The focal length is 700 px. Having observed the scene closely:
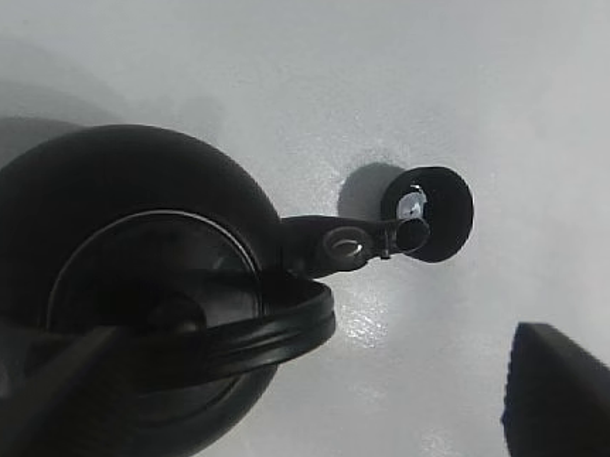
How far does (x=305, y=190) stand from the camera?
353 mm

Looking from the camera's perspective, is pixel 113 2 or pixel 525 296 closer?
pixel 113 2

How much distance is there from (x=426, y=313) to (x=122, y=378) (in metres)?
0.290

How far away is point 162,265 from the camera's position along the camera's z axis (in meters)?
0.225

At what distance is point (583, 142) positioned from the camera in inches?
16.71

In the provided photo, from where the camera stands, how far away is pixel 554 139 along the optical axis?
41.6 cm

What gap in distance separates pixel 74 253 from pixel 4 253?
0.80 inches

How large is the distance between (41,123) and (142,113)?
43mm

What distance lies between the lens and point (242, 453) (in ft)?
1.138

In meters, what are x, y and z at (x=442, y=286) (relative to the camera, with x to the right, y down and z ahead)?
(0.077, 0.032, 0.390)

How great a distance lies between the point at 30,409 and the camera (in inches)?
3.55

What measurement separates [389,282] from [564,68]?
0.173 m

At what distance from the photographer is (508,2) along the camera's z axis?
0.401 metres

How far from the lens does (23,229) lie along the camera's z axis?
0.217 m

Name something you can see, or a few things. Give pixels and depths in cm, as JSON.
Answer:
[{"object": "teacup", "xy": [433, 214], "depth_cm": 36.1}, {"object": "kettle", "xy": [109, 294], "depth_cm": 21.8}]

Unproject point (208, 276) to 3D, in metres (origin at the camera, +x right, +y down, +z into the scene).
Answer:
(-0.032, 0.016, 0.231)

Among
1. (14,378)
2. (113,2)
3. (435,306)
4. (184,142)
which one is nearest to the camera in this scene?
(14,378)

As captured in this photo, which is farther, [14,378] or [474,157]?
[474,157]
